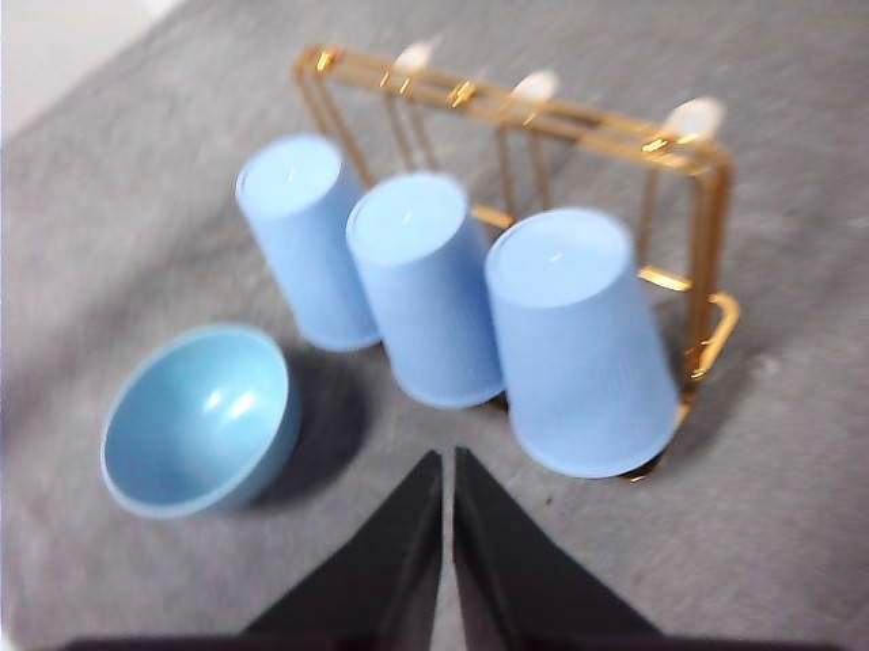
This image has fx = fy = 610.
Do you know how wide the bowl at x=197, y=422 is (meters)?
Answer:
0.118 meters
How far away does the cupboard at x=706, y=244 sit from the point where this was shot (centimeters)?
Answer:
Close to 24.2 centimeters.
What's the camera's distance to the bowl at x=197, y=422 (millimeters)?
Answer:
Approximately 404 millimeters.
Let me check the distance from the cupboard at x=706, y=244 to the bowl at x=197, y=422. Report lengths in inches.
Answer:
Somewhere around 12.8 inches.
